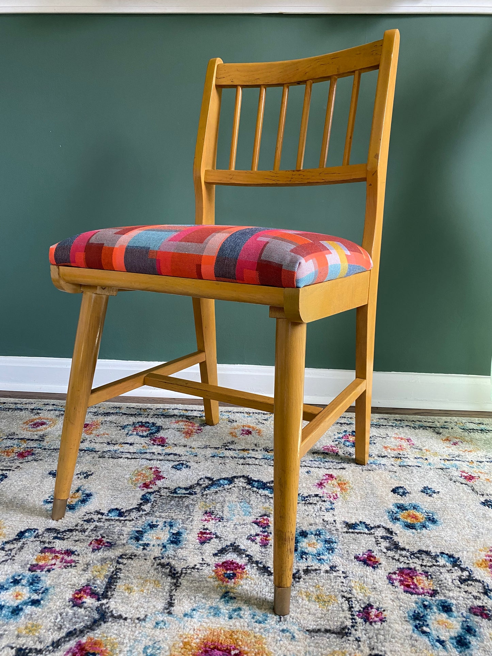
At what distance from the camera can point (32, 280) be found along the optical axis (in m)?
1.44

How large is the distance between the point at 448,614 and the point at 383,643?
0.11 metres

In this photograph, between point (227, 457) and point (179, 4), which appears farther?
point (179, 4)

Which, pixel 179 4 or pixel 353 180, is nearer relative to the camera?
pixel 353 180

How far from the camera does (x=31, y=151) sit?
1373 mm

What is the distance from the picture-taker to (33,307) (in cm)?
145

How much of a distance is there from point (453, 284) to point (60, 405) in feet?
3.84

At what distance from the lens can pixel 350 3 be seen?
122 centimetres

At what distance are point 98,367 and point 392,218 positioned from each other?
0.97m

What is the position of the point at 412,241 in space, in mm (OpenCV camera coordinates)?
(469, -243, 1319)

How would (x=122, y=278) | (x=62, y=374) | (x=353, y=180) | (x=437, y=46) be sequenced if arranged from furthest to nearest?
(x=62, y=374) > (x=437, y=46) > (x=353, y=180) > (x=122, y=278)

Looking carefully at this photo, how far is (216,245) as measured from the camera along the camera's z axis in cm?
64

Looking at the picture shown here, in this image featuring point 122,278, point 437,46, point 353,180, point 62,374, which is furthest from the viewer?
point 62,374

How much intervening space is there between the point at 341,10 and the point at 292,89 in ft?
0.75

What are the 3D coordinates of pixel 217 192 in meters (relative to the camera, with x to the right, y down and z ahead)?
(-0.08, -0.38, 1.33)

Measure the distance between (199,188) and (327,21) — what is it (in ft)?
2.11

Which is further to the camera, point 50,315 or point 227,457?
point 50,315

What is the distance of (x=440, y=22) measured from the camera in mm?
1224

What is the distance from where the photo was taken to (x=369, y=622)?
595 mm

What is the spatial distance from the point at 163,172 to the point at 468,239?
0.88 metres

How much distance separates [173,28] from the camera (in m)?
1.28

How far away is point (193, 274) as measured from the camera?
653 millimetres

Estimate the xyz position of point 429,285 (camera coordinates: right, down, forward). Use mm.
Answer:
(525, -121, 1339)
